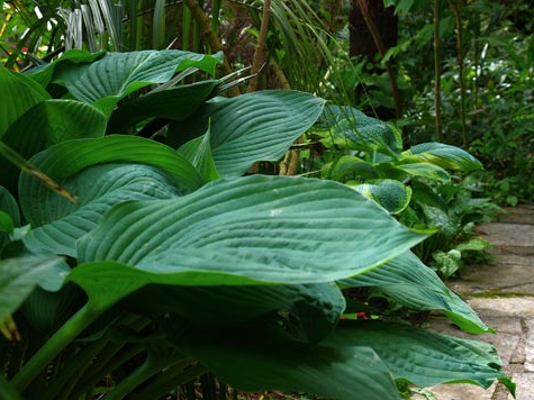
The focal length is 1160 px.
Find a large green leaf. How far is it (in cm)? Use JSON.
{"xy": [240, 236], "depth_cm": 111.9}
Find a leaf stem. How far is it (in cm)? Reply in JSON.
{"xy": [55, 345], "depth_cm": 116.8}
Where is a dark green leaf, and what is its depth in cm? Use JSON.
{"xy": [424, 354], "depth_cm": 131.7}
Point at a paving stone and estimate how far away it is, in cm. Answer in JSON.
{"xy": [503, 275], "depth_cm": 372.3}
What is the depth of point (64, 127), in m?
1.448
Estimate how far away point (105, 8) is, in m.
2.041
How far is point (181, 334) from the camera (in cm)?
117.7
